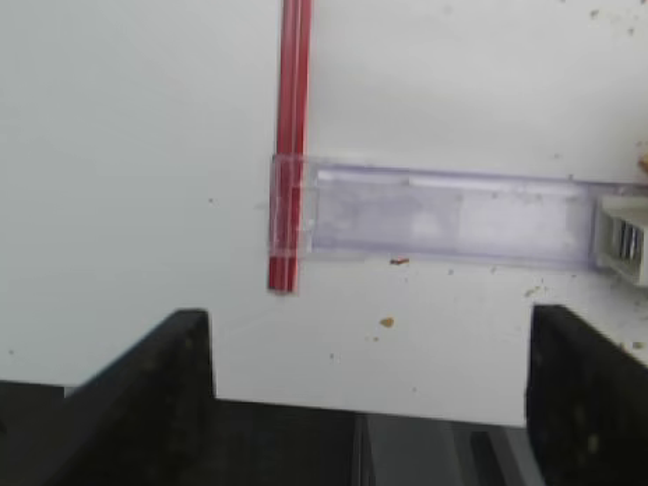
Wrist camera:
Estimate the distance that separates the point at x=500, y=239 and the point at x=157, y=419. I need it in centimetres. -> about 18.3cm
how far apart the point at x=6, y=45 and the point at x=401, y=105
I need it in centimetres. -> about 14.5cm
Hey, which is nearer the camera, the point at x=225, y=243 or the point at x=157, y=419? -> the point at x=157, y=419
